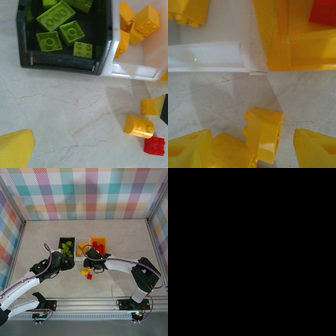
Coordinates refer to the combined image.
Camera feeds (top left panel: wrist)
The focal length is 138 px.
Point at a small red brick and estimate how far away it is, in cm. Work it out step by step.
Pixel: (154, 145)
Edges: (144, 145), (164, 146)
Size in pixels = sqrt((164 - 144)**2 + (146 - 145)**2) = 20 px
Actual size ~ 3.6 cm
Distance = focal length * actual size / size in pixels = 138 * 3.6 / 20 = 24.8 cm
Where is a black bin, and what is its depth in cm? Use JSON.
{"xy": [61, 63], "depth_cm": 20.4}
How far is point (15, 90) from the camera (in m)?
0.208
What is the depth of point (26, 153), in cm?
8.4
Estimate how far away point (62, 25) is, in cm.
22.6
